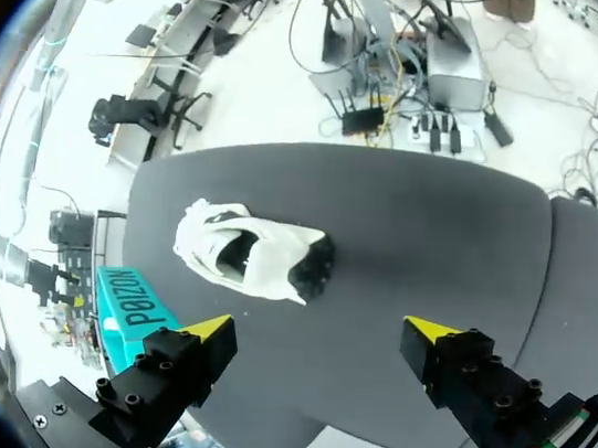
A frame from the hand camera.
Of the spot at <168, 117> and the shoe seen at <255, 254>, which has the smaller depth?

shoe seen at <255, 254>

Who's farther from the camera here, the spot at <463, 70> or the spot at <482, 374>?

spot at <463, 70>

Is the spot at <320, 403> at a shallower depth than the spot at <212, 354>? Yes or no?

no

